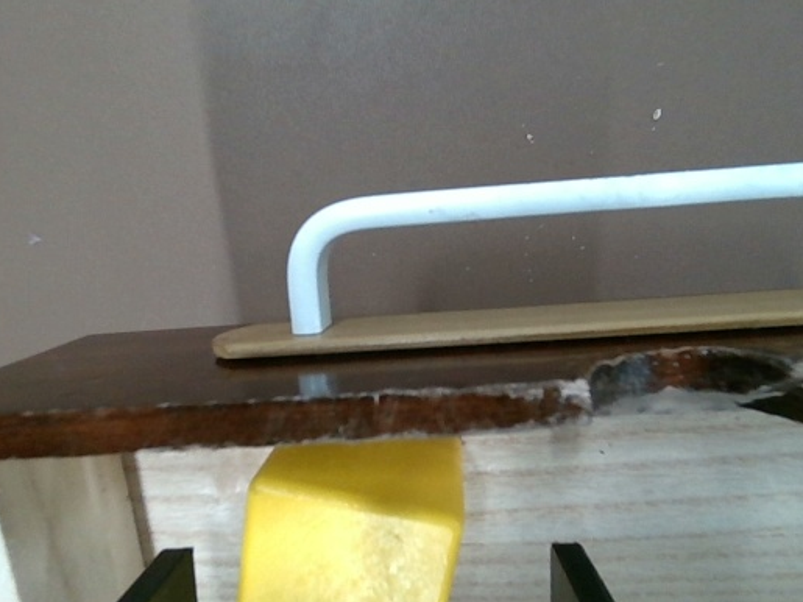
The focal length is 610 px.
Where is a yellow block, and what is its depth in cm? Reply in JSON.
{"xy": [354, 563], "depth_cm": 13.4}
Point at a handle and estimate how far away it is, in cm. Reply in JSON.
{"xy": [535, 201], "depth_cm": 13.3}
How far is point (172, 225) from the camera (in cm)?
27.7
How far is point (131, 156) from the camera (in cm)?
26.9
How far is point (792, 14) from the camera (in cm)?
23.7
